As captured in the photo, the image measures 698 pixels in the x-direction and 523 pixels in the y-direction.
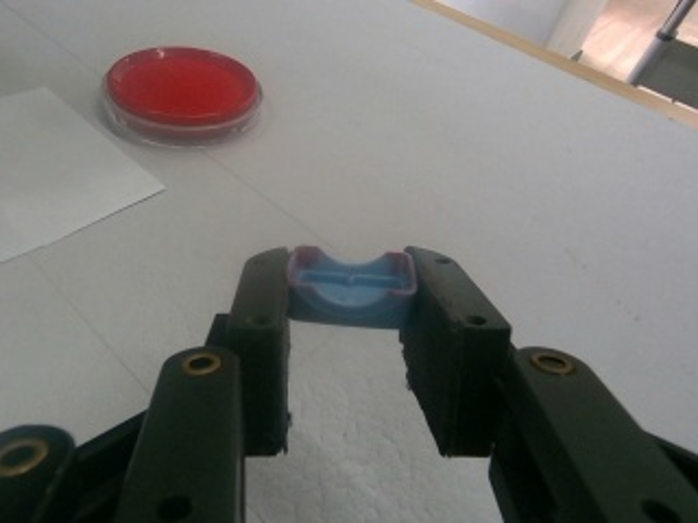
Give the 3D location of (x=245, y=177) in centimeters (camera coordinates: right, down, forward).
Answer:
(-4.8, -3.9, 21.6)

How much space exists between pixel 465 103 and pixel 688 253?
0.149m

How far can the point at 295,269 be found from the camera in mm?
82

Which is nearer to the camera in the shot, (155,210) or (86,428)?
(86,428)

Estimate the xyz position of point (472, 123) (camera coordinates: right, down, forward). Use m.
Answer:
(0.074, -0.085, 0.297)

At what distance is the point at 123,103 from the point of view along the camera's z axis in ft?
0.699

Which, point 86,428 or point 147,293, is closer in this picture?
point 86,428

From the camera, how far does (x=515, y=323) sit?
19.0 centimetres

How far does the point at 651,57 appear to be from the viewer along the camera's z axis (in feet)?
4.733

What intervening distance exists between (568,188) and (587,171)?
2.9 centimetres

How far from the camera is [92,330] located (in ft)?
0.481

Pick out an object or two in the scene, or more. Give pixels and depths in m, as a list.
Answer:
- blue cap (350,286): 0.082 m

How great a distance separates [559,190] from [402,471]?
0.186 meters

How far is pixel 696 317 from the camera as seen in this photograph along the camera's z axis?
0.711ft

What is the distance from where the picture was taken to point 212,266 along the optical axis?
0.578 ft

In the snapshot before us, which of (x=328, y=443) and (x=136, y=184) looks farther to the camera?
(x=136, y=184)

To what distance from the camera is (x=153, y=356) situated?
14.6 centimetres

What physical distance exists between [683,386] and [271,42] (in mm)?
297
